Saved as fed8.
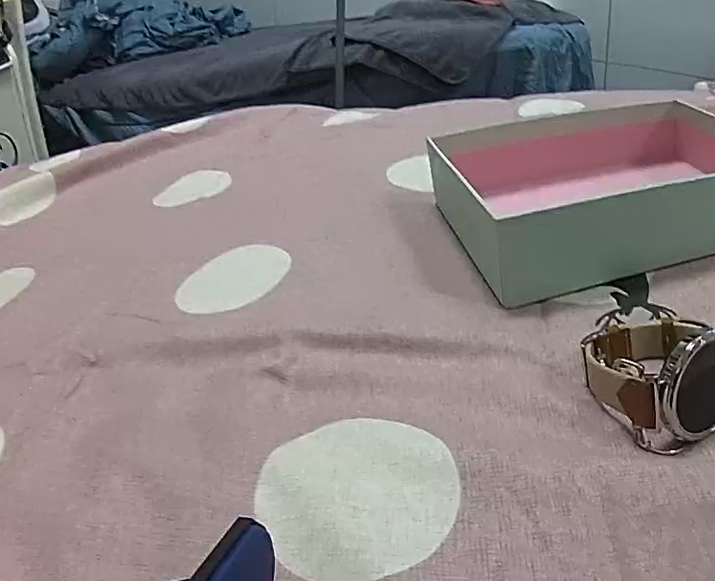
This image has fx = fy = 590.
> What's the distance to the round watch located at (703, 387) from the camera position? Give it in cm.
16.9
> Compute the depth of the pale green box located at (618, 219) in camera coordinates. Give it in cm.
26.1
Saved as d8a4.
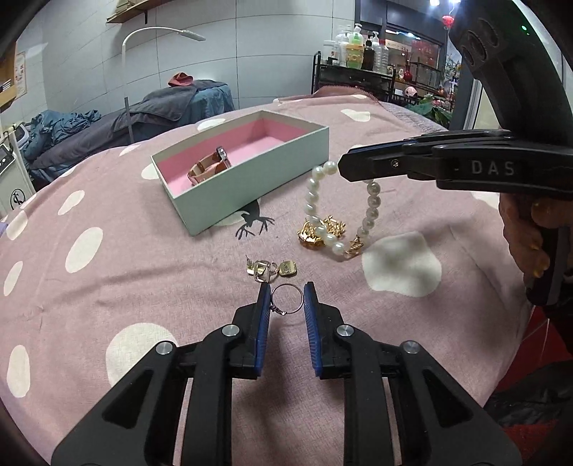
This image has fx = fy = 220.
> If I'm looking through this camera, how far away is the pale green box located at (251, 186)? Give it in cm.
22.2
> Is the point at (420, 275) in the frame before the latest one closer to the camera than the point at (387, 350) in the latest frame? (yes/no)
no
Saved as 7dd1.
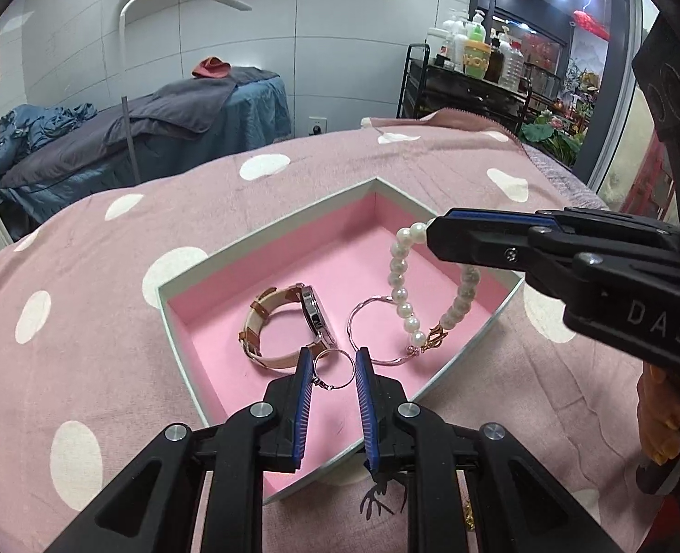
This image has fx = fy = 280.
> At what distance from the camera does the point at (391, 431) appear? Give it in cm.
7.0
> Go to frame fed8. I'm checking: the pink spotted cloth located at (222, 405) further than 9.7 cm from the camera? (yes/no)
yes
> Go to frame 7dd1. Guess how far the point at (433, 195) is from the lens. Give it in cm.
29.3
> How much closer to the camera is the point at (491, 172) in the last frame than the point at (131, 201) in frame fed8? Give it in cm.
16.1
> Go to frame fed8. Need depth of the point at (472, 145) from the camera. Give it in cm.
38.8
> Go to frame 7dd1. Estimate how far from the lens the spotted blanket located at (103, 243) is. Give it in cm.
24.1
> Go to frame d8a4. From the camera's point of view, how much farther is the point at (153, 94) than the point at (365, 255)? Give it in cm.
56.5
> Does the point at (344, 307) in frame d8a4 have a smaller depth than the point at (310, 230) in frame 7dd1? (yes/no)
yes
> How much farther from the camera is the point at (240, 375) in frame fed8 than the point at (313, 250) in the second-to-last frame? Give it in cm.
7.3
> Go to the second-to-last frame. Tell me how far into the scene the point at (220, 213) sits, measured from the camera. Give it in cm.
21.2
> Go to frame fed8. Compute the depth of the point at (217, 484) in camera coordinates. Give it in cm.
19.5
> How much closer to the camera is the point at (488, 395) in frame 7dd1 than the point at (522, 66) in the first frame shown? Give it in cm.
82.1
